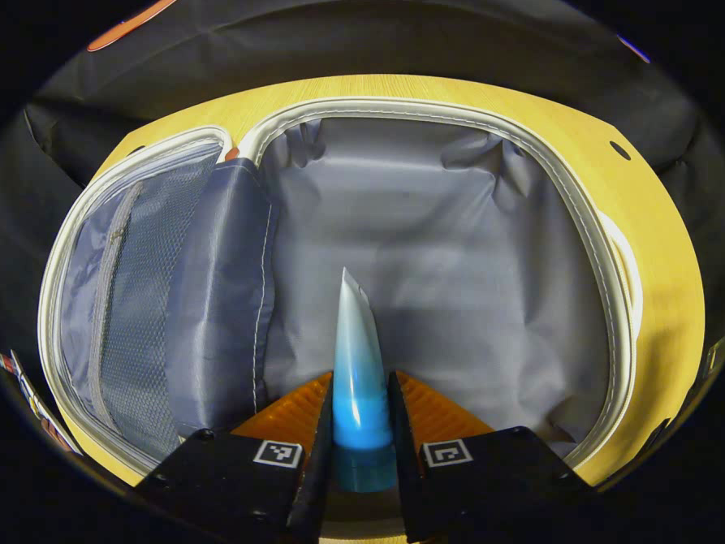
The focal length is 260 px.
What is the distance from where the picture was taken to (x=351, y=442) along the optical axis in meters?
0.09

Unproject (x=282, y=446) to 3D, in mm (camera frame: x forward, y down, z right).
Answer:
(64, 65, -27)

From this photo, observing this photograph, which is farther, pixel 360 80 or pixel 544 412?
pixel 360 80

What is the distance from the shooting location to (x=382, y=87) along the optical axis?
276 millimetres

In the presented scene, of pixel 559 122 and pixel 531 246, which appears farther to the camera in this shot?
pixel 559 122

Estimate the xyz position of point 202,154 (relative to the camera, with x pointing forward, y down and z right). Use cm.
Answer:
(15.1, -10.1, -12.2)

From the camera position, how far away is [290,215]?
0.565 feet

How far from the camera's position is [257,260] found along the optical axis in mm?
128

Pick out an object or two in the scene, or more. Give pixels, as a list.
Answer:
- open suitcase [606, 240]
- blue tube [354, 362]

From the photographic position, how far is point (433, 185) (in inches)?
7.18

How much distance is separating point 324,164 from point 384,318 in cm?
13.8

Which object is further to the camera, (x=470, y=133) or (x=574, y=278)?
(x=470, y=133)

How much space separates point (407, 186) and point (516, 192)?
8.6cm

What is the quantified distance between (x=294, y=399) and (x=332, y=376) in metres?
0.03

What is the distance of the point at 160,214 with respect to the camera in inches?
5.55

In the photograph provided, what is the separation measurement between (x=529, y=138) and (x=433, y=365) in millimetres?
186

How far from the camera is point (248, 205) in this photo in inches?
4.88

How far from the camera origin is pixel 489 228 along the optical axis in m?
0.17
